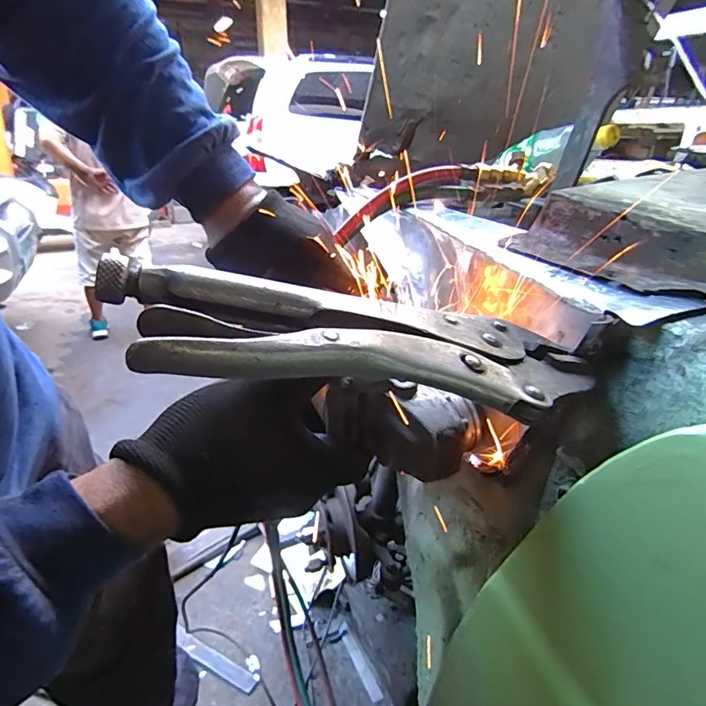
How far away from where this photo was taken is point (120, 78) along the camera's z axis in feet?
1.108

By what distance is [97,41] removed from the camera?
32.4cm

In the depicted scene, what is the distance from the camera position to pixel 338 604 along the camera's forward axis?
49.02 inches

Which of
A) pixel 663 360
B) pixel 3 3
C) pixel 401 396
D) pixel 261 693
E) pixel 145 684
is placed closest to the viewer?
pixel 663 360

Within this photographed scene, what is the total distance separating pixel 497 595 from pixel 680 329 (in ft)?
0.449

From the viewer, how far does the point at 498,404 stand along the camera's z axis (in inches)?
7.19

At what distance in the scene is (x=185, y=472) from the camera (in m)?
0.240

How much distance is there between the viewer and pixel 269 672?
109.2 cm

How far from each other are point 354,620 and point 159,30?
1.215 metres

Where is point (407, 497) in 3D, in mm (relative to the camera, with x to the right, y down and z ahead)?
(52, 137, 454)

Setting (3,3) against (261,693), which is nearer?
(3,3)

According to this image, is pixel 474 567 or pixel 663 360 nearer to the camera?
pixel 663 360

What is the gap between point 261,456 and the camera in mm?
253

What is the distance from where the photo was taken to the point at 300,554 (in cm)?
133.5

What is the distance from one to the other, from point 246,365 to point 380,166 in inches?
42.54

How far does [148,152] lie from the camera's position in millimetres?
358

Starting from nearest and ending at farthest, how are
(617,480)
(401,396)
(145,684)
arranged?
(617,480), (401,396), (145,684)

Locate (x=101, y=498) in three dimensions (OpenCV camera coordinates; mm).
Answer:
(-119, 69, 226)

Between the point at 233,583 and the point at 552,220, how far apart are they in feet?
4.334

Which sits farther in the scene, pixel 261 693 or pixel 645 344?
pixel 261 693

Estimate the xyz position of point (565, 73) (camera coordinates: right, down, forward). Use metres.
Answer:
(0.516, -0.679, 1.160)

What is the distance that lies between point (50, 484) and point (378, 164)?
1056 millimetres

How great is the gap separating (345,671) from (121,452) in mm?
1096
